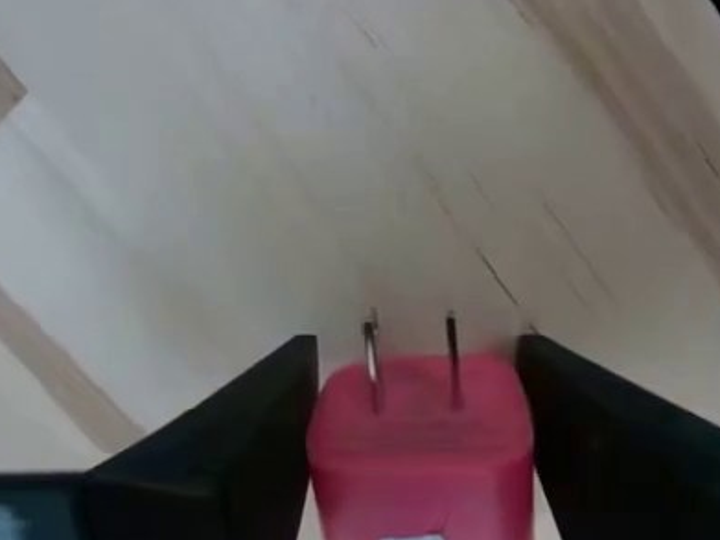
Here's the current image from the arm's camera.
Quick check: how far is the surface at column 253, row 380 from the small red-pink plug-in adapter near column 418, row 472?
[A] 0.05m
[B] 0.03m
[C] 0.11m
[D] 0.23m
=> B
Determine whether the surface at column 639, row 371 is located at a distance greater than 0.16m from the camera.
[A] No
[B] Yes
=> A
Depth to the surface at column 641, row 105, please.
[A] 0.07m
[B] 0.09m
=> B
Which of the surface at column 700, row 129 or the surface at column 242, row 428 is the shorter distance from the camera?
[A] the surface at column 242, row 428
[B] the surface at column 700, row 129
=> A
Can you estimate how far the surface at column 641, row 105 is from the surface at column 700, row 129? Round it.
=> 0.01m
